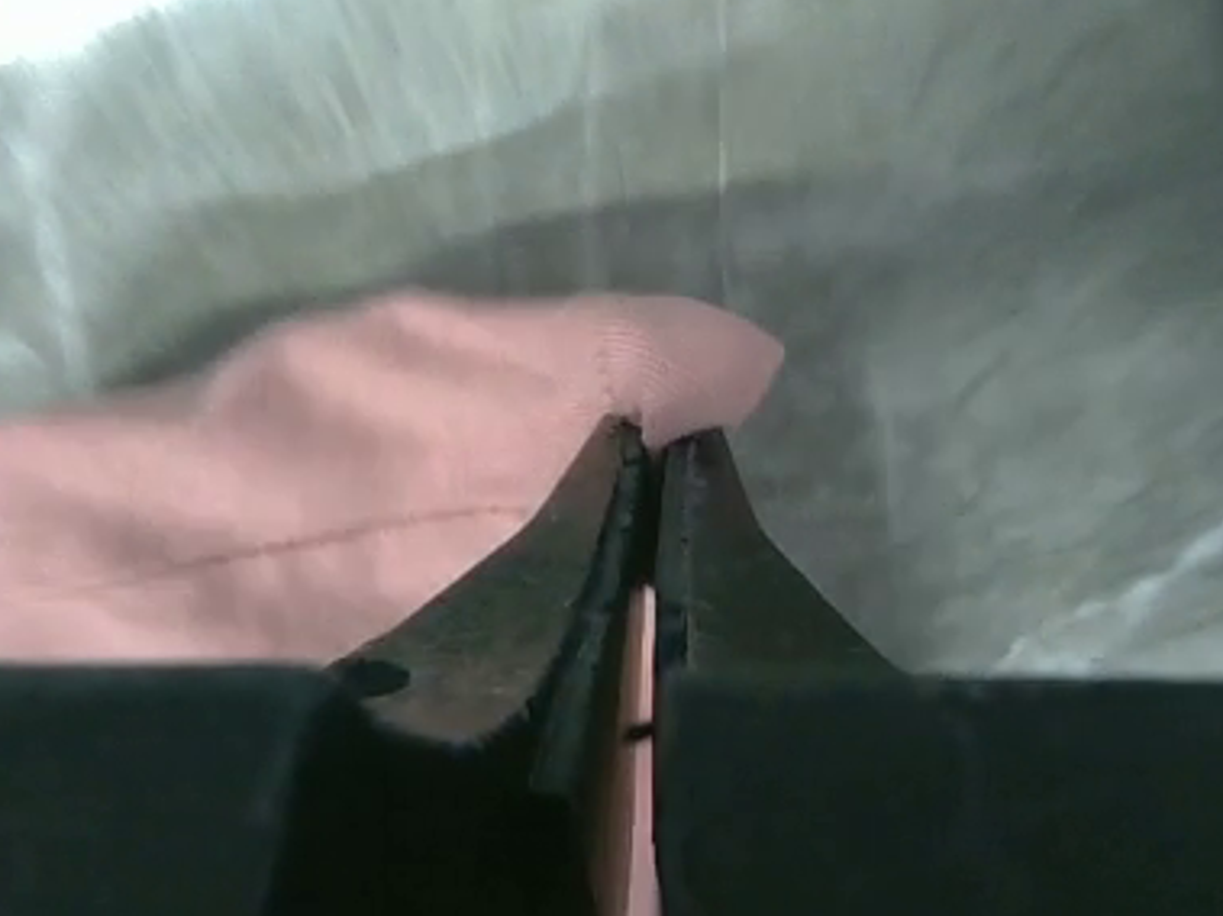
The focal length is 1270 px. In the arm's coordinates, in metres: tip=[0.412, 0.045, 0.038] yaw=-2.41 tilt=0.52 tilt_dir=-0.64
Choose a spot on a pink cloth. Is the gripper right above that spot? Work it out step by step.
Pink cloth: pixel (275, 504)
Where the gripper would land: (691, 360)
Error right in the picture ≈ -0.064 m
Error up in the picture ≈ -0.028 m
Picture right, in the arm's axes = (cos(yaw), sin(yaw)) = (cos(-2.41), sin(-2.41)) = (-0.744, -0.668)
Picture up, in the arm's axes = (-sin(yaw), cos(yaw)) = (0.668, -0.744)
Move = error right × picture right + error up × picture up = -0.064 × (-0.744, -0.668) + (-0.028) × (0.668, -0.744) = (0.029, 0.064) m
Goal = tip + move = (0.412, 0.045) + (0.029, 0.064) = (0.441, 0.109) m
Length of the move = √(0.029² + 0.064²) = 0.070 m
Lined up (within 0.02 m)? 0.070 ≥ 0.02, so no
